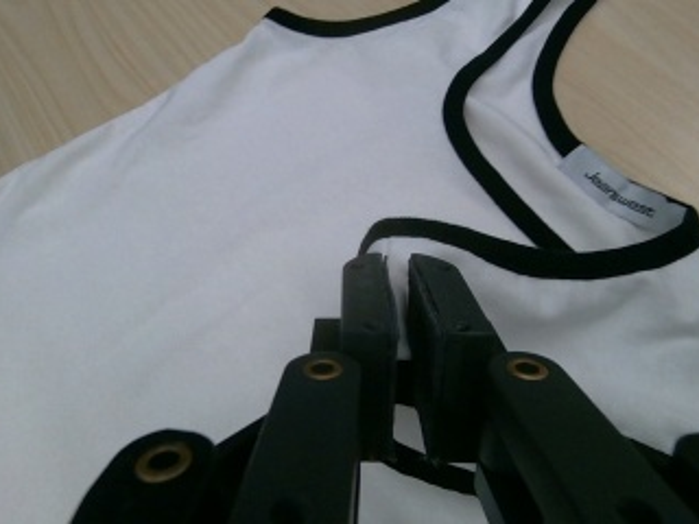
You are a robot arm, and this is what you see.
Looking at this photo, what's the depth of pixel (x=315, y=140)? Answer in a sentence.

Pixel (x=315, y=140) has a depth from the camera of 21.9 cm.

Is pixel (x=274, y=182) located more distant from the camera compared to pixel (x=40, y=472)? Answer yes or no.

yes

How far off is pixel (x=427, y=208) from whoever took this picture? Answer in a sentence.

Pixel (x=427, y=208) sits 19.9 cm from the camera.

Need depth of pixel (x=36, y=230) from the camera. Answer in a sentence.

Pixel (x=36, y=230) is at a depth of 20.7 cm.

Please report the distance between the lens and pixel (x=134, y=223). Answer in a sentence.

From where the picture was taken, pixel (x=134, y=223) is about 20.3 cm away.

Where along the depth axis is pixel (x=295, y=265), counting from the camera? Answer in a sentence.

From the look of it, pixel (x=295, y=265) is 18.8 cm from the camera.

